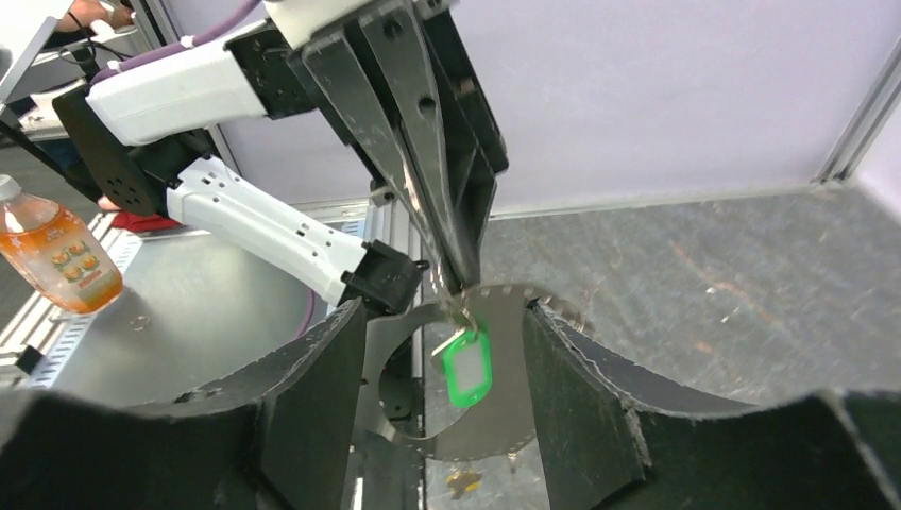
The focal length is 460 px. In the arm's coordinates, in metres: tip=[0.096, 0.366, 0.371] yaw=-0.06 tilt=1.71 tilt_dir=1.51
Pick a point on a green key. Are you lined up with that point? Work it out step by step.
Green key: pixel (468, 353)
Where the gripper would land, going straight down: (455, 421)
Offset right in the image ≈ 0.006 m
Offset up in the image ≈ 0.014 m
Image right, in the arm's axes = (cos(yaw), sin(yaw)) = (cos(-0.06), sin(-0.06)) = (0.998, -0.060)
Image up, in the arm's axes = (-sin(yaw), cos(yaw)) = (0.060, 0.998)
Move = offset right × image right + offset up × image up = 0.006 × (0.998, -0.060) + 0.014 × (0.060, 0.998) = (0.007, 0.014) m
Goal = tip + move = (0.096, 0.366) + (0.007, 0.014) = (0.103, 0.380) m
Distance to move = √(0.007² + 0.014²) = 0.016 m
Lined up (within 0.02 m)? 0.016 < 0.02, so yes
